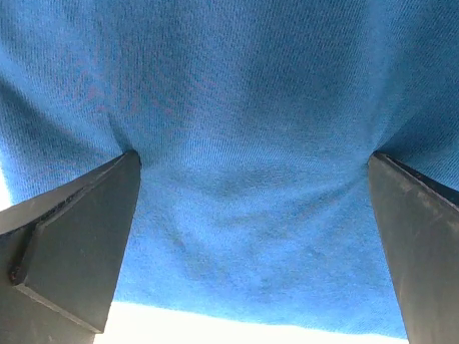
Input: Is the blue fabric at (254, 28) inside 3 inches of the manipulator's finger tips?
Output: yes
